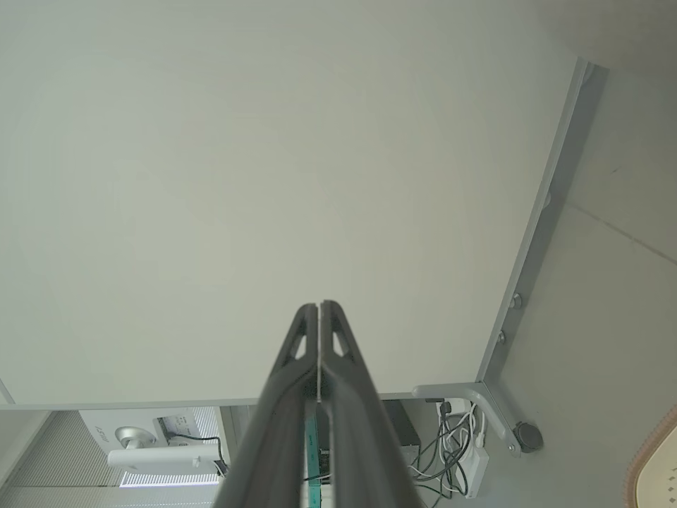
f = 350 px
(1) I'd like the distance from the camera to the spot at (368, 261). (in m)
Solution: 0.713m.
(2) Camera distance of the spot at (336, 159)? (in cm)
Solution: 62.1cm.
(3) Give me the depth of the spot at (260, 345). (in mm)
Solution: 772mm.
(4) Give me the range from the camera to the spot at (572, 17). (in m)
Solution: 0.273m.
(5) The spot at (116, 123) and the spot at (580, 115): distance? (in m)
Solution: 0.831m.
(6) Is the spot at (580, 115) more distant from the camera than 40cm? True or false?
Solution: True.
